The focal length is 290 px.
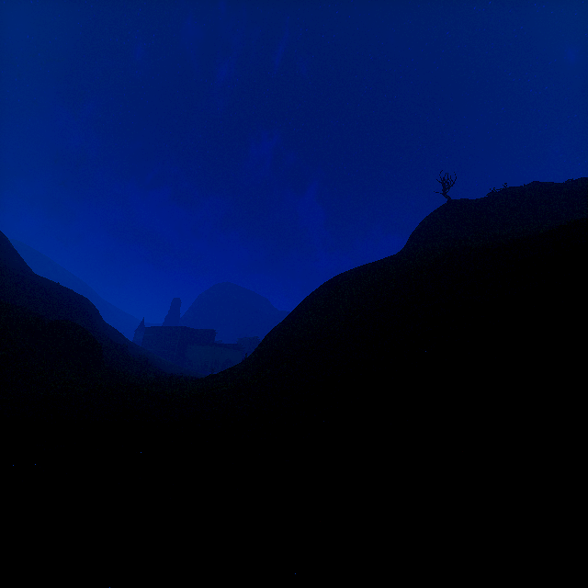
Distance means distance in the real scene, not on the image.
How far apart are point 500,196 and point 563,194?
4.62 meters

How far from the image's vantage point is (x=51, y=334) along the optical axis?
18438 millimetres

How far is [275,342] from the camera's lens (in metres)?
20.9

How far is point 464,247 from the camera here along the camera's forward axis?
16750mm

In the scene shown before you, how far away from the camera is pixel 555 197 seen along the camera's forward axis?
26.0 meters

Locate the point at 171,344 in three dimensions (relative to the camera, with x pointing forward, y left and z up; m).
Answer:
(76.44, 31.89, -13.02)

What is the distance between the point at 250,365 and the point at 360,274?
1083cm

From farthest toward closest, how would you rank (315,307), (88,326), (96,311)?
(96,311) > (88,326) > (315,307)

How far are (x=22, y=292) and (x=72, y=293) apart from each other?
8.56 meters

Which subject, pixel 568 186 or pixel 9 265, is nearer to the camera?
pixel 568 186

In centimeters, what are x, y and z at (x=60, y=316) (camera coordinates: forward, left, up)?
(3322, 2642, -254)

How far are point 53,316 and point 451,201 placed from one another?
147 ft

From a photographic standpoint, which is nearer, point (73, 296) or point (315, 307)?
point (315, 307)

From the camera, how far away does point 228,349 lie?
74250 mm

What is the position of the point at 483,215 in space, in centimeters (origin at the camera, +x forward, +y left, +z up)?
(2662, -1718, 711)

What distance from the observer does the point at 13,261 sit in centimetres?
4266

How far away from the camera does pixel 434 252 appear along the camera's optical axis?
19078 mm

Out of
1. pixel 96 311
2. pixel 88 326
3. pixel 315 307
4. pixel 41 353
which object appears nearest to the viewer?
pixel 41 353

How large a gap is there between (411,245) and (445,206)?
6.47 m

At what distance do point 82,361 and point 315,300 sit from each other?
16.6 meters

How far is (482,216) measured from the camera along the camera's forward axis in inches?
1046

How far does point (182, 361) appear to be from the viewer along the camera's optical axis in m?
76.1

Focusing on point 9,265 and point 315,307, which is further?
point 9,265
